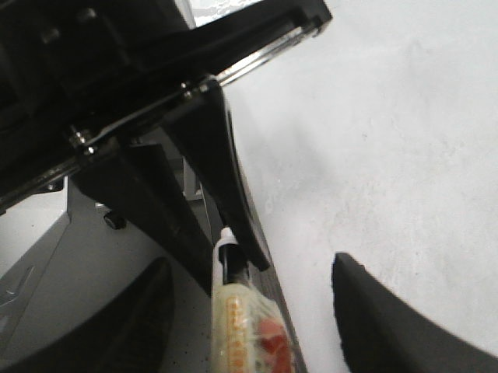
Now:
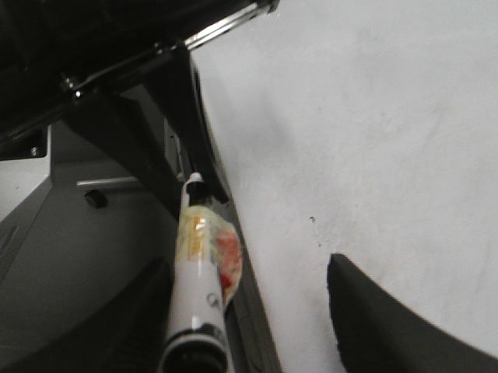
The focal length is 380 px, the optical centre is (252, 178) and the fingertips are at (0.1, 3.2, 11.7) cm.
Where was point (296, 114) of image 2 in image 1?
[337, 141]
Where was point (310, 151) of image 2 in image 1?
[355, 185]
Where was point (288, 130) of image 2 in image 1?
[327, 160]
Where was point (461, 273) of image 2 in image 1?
out of view
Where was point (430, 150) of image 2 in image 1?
out of view
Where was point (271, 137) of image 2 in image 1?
[307, 167]
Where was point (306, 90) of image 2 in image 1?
[347, 113]
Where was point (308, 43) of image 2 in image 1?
[347, 59]
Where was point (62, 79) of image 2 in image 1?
[72, 133]
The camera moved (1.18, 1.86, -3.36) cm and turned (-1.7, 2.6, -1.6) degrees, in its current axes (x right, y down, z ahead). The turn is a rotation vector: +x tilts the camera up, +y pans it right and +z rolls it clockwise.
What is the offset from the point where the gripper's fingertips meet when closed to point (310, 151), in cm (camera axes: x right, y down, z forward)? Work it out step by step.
Match in image 1: (355, 185)
Lens distortion: small
Without the rotation = (355, 185) rotated by (1.7, -2.6, 1.6) degrees = (337, 176)
Parallax in x = 337 − 310 = 27 px
Pixels from centre = 337 − 252 = 85 px
Depth = (focal length × move right − pixels from centre × move ahead) ÷ parallax = (380 × 1.18 − 85 × (-3.36)) ÷ 27 = (448.4 − (-285.6)) ÷ 27 = 734 ÷ 27 = 27.2 cm
Right of the camera = (x − centre x) × depth ÷ focal length = (310 − 252) × 27.2 ÷ 380 = 4.2 cm
Down from the camera = (y − centre y) × depth ÷ focal length = (151 − 178) × 27.2 ÷ 380 = -1.9 cm
Offset = (right, down, depth) − fingertips = (4.2, -1.9, 27.2) − (0.1, 3.2, 11.7) = (4.1, -5.1, 15.5) cm
Between the fingers? no
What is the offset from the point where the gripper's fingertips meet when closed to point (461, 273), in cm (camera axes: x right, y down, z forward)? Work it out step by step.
Match in image 1: out of view, so can't triangulate
Depth by eye ≈ 19.5 cm
Right of the camera = (x − centre x) × depth ÷ focal length = (461 − 252) × 19.5 ÷ 380 = 10.7 cm
Down from the camera = (y − centre y) × depth ÷ focal length = (273 − 178) × 19.5 ÷ 380 = 4.9 cm
Offset = (right, down, depth) − fingertips = (10.7, 4.9, 19.5) − (0.1, 3.2, 11.7) = (10.6, 1.7, 7.8) cm
Between the fingers? no
